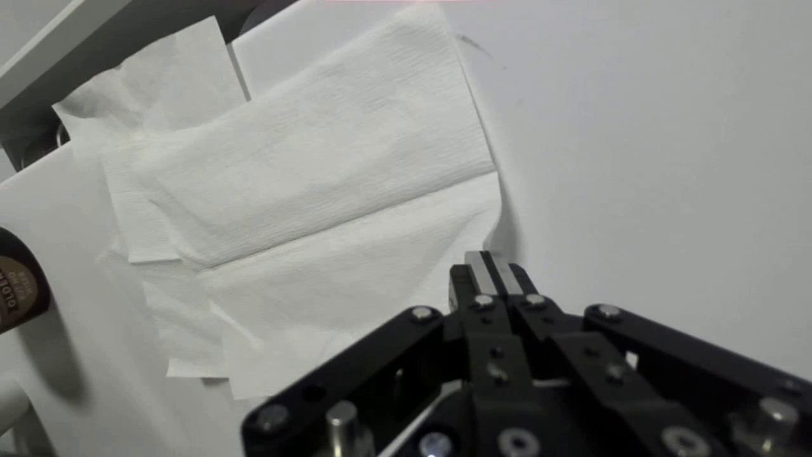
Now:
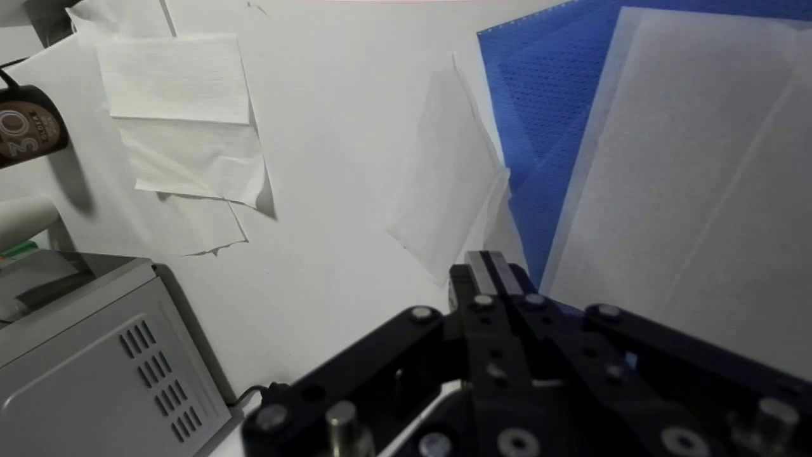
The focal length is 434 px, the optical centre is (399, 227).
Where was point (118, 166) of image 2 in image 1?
[132, 336]
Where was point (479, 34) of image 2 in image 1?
out of view
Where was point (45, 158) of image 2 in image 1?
[14, 331]
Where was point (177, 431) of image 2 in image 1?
out of view
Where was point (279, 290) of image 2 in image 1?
out of view
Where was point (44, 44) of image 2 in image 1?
[18, 170]
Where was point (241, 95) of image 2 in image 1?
[399, 204]
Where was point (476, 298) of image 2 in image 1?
on the gripper
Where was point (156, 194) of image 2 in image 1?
[201, 381]
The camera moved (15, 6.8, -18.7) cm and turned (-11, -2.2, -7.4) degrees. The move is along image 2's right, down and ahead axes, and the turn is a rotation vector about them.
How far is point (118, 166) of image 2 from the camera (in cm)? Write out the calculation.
Match in image 1: (132, 336)
Lens distortion: small
Without the rotation = (132, 336) rotated by (11, 2.2, 7.4) degrees = (154, 217)
Shift in y = 217 - 166 = 51 px
Pixels from centre = 217 - 227 = -10 px
Depth = (focal length × move down - pixels from centre × move ahead) / shift = (434 × 6.8 - (-10) × (-18.7)) / 51 = (2951.2 - 187) / 51 = 2764.2 / 51 = 54.2 cm
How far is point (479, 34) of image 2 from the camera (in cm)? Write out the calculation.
Match in image 1: out of view, so can't triangulate
Depth by eye ≈ 26.3 cm
